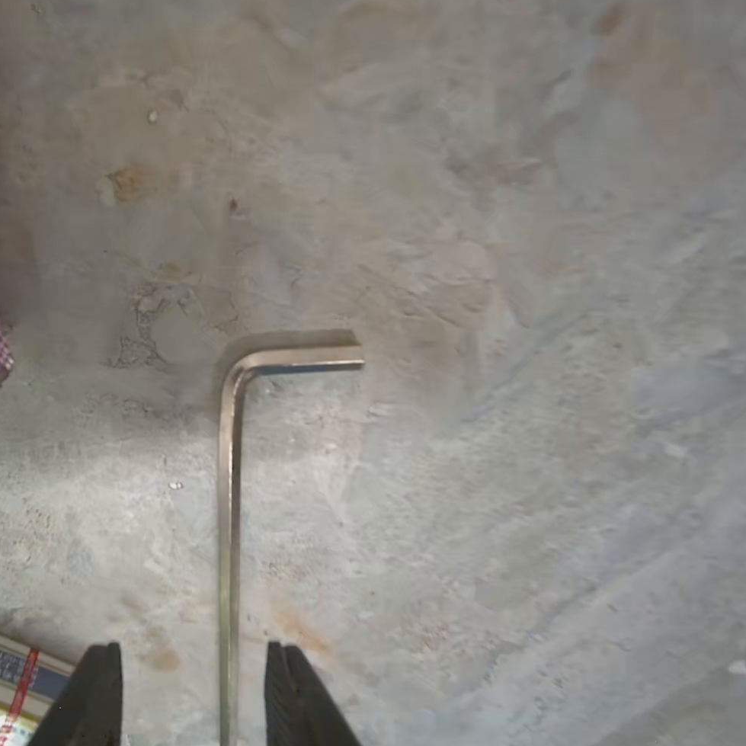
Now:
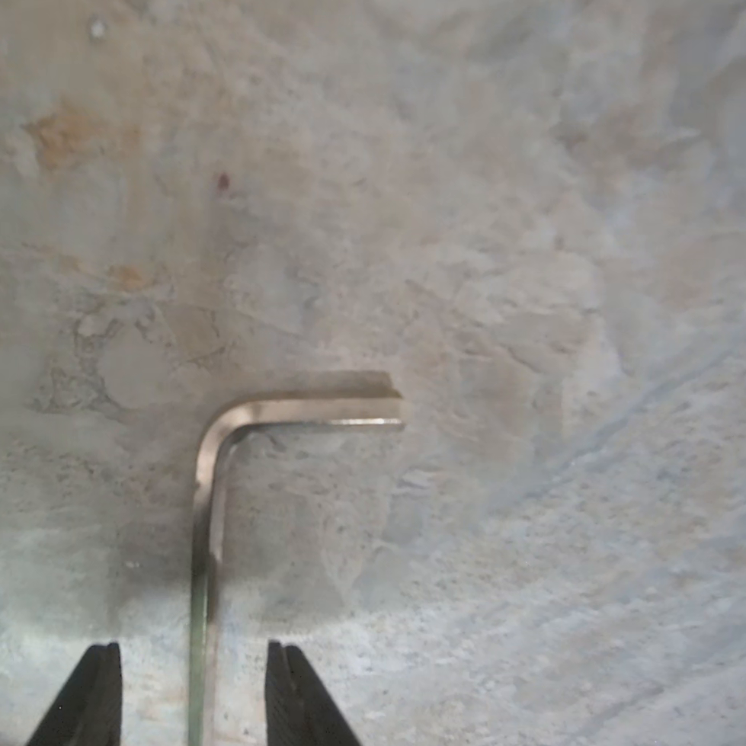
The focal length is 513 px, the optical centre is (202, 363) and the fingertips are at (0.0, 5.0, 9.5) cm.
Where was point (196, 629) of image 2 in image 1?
[223, 538]
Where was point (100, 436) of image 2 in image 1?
[152, 384]
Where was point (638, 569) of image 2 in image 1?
[557, 480]
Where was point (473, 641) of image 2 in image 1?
[437, 546]
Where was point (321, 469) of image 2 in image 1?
[309, 405]
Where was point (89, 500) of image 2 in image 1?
[144, 433]
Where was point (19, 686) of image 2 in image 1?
[88, 591]
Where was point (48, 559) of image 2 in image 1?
[114, 482]
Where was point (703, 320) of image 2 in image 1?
[569, 284]
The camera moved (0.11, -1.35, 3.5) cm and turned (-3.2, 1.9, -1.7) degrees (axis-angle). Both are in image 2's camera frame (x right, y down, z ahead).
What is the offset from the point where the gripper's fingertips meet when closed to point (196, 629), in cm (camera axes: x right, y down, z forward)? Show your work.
Match in image 1: (223, 538)
Lens distortion: small
Without the rotation = (223, 538) rotated by (3.2, -1.9, 1.7) degrees = (201, 507)
Parallax in y = 507 - 629 = -122 px
Pixels from centre = 507 - 363 = 144 px
Depth = (focal length × move down - pixels from centre × move ahead) / parallax = (513 × (-1.35) - 144 × 3.5) / (-122) = (-692.55 - 504) / (-122) = -1196.55 / (-122) = 9.8 cm
Right of the camera ≈ -0.1 cm
Down from the camera ≈ 4.8 cm
From the fingertips = (right, down, depth) - fingertips = (-0.1, 4.8, 9.8) - (0.0, 5.0, 9.5) = (-0.1, -0.2, 0.3) cm
Between the fingers? yes
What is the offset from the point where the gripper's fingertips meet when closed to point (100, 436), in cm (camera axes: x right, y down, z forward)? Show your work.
Match in image 1: (152, 384)
Lens distortion: small
Without the rotation = (152, 384) rotated by (3.2, -1.9, 1.7) degrees = (135, 354)
Parallax in y = 354 - 436 = -82 px
Pixels from centre = 354 - 363 = -9 px
Depth = (focal length × move down - pixels from centre × move ahead) / parallax = (513 × (-1.35) - (-9) × 3.5) / (-82) = (-692.55 - (-31.5)) / (-82) = -661.05 / (-82) = 8.1 cm
Right of the camera = (x - centre x) × depth / focal length = (100 - 202) × 8.1 / 513 = -1.6 cm
Down from the camera = (y - centre y) × depth / focal length = (436 - 363) × 8.1 / 513 = 1.2 cm
From the fingertips = (right, down, depth) - fingertips = (-1.6, 1.2, 8.1) - (0.0, 5.0, 9.5) = (-1.6, -3.8, -1.4) cm
Between the fingers? no
